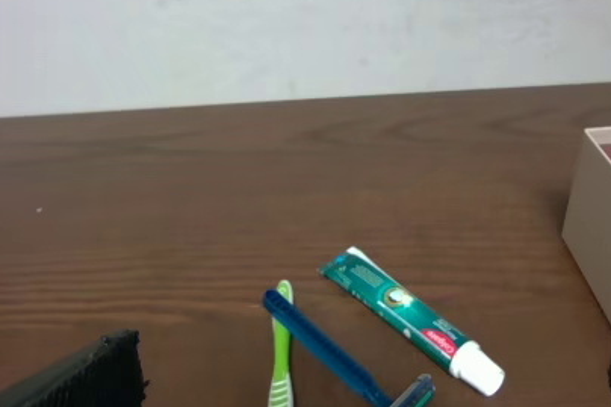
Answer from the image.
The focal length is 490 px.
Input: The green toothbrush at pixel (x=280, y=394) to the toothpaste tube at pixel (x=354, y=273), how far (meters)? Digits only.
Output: 0.098
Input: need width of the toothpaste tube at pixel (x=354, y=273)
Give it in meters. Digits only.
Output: 0.021
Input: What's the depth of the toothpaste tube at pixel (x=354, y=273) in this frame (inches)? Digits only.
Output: 13.0
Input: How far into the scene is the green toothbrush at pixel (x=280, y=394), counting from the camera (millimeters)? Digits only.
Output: 252
